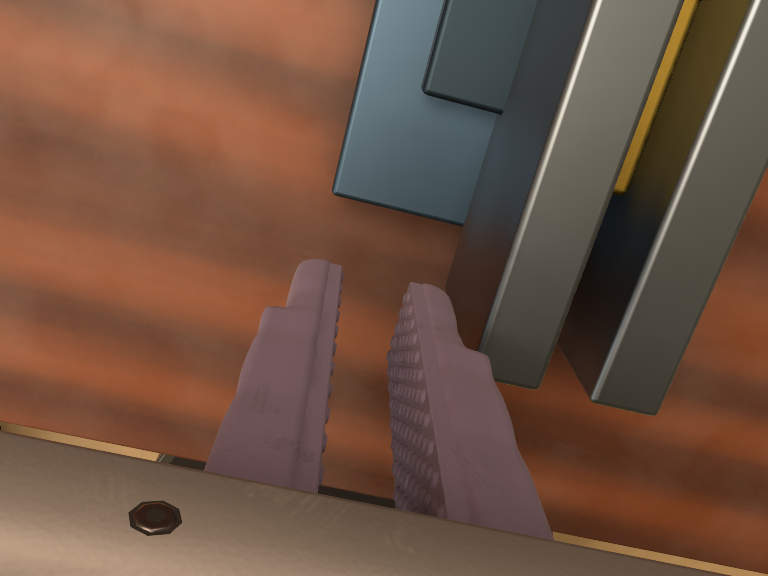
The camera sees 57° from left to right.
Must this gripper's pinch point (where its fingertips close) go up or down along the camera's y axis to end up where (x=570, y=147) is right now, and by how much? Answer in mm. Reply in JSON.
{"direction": "up", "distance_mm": 40}

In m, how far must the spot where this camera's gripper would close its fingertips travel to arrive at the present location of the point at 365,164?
0.066

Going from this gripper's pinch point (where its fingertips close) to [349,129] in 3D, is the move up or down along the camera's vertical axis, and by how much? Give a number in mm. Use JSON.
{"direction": "up", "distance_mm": 58}

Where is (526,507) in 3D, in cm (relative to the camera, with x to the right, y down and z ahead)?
(2.0, 3.1, 10.0)

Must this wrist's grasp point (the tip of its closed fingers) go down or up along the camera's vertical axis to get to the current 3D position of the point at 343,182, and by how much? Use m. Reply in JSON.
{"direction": "up", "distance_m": 0.042}

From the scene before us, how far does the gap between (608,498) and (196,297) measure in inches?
7.59

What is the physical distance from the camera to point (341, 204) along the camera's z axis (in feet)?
0.836

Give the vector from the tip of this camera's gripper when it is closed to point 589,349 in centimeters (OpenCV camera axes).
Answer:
(6.2, 1.0, 1.1)

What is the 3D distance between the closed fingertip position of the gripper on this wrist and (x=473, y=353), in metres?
0.046

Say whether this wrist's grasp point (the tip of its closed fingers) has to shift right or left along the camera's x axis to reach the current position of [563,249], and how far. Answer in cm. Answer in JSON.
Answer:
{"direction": "right", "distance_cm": 4.9}

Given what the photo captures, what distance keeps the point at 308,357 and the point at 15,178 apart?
0.178 m

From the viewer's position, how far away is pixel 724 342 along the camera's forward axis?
0.277 metres

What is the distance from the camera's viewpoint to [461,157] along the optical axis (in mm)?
232

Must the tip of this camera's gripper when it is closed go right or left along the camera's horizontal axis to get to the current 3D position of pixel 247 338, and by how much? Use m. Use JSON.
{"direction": "left", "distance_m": 0.048}

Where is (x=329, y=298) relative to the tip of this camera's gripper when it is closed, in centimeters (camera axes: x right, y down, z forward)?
(-0.7, -0.5, -2.9)

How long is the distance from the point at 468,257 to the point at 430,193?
0.030 metres

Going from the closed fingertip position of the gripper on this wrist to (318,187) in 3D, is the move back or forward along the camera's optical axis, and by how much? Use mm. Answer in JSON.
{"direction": "forward", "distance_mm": 67}

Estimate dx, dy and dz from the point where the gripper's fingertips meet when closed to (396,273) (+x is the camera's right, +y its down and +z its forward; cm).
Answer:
(1.0, -1.2, 7.9)

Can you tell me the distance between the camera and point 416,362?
0.474 ft

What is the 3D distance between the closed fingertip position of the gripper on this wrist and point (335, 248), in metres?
0.079
